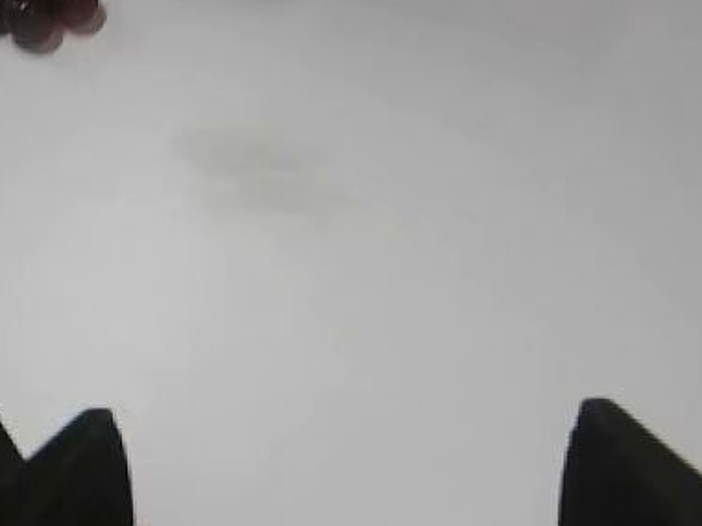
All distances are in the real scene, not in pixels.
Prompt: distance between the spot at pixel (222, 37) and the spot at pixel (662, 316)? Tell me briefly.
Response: Approximately 18.0 cm.

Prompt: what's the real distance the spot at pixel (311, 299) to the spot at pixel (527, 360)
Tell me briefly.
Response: Best guess: 7.3 cm.

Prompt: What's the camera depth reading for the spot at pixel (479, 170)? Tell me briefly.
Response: Somewhere near 31.5 cm.

